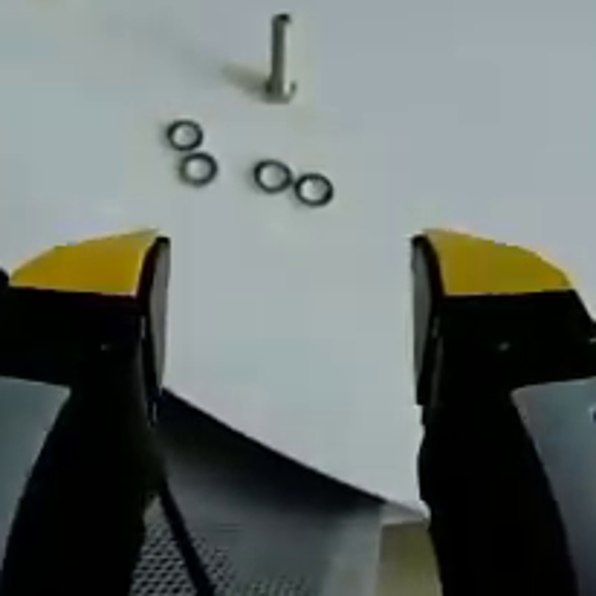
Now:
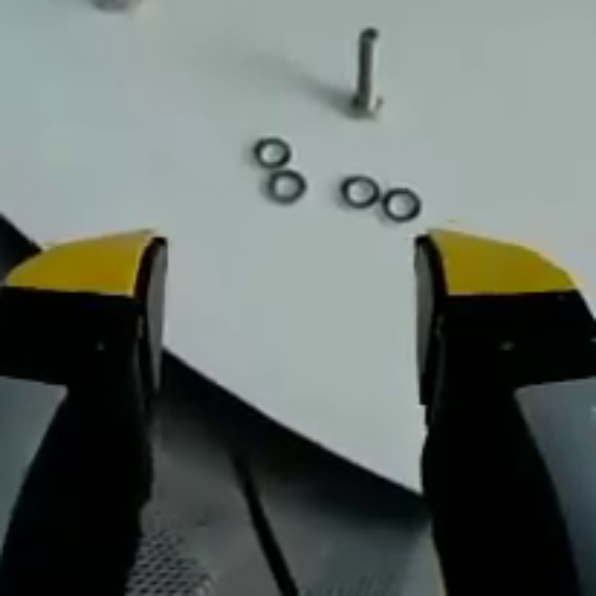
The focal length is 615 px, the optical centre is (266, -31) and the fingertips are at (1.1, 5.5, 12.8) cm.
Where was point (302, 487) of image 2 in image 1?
[223, 478]
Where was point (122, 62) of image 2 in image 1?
[38, 41]
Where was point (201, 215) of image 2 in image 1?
[116, 198]
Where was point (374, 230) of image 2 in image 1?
[287, 214]
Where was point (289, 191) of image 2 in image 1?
[201, 173]
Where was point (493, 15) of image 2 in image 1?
[414, 5]
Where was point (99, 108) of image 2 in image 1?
[15, 86]
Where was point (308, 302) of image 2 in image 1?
[221, 286]
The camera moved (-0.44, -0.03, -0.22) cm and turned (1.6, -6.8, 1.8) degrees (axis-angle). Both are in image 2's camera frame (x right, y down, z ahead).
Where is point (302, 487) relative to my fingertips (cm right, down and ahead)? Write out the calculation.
Match in image 1: (223, 478)
Lens distortion: too large to triangulate
Depth ≈ 17.4 cm
Right of the camera ≈ 1.4 cm
Down from the camera ≈ 20.1 cm
From the fingertips = (right, down, depth) - fingertips = (1.4, 20.1, 17.4) - (1.1, 5.5, 12.8) = (0.3, 14.6, 4.6) cm
Is that point where the fingertips would close? no
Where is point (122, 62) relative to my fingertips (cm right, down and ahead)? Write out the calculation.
Match in image 1: (38, 41)
Lens distortion: too large to triangulate
Depth ≈ 34.3 cm
Right of the camera ≈ -8.2 cm
Down from the camera ≈ 5.3 cm
From the fingertips = (right, down, depth) - fingertips = (-8.2, 5.3, 34.3) - (1.1, 5.5, 12.8) = (-9.3, -0.2, 21.5) cm
Is that point where the fingertips would close? no
